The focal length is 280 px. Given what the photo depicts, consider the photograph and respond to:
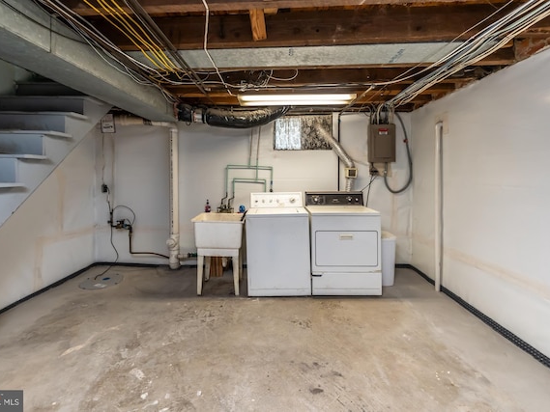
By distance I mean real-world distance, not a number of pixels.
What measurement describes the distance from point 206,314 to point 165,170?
85.9 inches

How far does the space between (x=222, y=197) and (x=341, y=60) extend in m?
2.35

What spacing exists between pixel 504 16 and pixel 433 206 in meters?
2.05

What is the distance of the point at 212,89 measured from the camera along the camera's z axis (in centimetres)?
275

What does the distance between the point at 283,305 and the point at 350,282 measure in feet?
2.41

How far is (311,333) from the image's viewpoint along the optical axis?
2238 millimetres

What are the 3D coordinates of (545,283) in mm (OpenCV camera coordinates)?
(1771, 507, 1888)

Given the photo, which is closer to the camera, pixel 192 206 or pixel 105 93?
pixel 105 93

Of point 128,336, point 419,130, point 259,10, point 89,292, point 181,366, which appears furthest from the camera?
point 419,130

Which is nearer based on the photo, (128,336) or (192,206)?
(128,336)

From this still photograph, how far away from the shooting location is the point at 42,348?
6.50 ft

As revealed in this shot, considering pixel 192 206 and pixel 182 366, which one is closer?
pixel 182 366

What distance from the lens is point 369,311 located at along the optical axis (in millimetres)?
2622

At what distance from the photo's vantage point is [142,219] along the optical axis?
12.8ft

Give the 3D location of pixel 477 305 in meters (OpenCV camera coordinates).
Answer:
(1.80, 0.89, 2.55)

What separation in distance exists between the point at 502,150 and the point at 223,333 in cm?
263

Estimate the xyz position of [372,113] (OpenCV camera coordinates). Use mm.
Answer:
(1286, -1231, 3735)

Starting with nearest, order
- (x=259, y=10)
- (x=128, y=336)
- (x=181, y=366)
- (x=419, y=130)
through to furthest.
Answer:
(x=259, y=10) → (x=181, y=366) → (x=128, y=336) → (x=419, y=130)

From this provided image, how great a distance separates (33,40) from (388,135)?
3.53 meters

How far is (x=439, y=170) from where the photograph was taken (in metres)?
3.05

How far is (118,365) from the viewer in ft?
5.99

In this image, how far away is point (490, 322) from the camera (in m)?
2.37

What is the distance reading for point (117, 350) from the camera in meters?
1.98
